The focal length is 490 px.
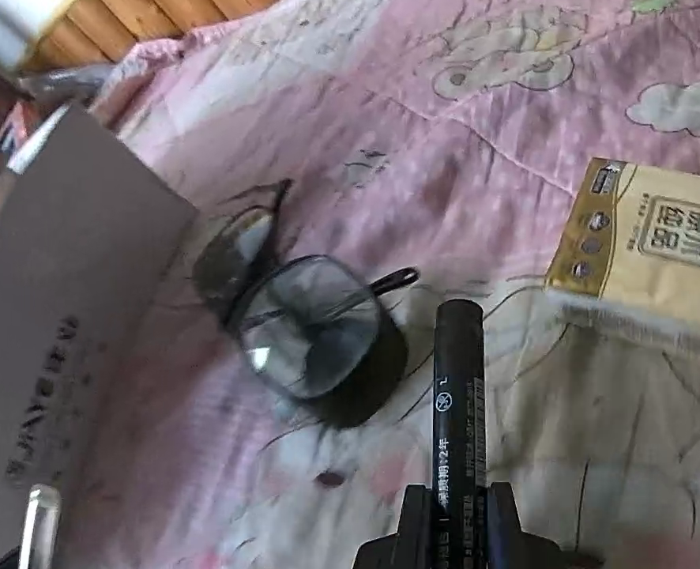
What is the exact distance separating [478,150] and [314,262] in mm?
86

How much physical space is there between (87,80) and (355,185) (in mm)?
797

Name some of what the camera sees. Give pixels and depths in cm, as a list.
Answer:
- yellow pocket tissue pack (689, 270): 10.6 cm
- black marker pen (453, 451): 11.3 cm

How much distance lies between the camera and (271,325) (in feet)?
0.631

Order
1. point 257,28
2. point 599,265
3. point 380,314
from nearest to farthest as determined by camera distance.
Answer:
point 599,265, point 380,314, point 257,28

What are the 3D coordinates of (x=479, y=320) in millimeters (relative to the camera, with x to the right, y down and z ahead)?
(36, 10, 133)

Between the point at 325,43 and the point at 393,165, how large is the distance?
220 mm

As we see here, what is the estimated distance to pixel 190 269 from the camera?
0.287 meters

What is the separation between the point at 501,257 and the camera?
17.0 cm

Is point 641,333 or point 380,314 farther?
point 380,314

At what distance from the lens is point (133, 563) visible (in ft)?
0.643

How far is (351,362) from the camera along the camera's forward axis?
16.5 centimetres

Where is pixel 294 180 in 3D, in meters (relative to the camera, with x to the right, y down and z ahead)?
(-0.033, -0.059, 0.273)

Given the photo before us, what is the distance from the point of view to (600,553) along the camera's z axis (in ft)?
0.333

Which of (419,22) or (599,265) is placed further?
(419,22)

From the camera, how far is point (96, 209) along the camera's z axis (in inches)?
10.45

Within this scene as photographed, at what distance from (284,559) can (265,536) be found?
13 mm

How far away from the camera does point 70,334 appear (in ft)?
0.839
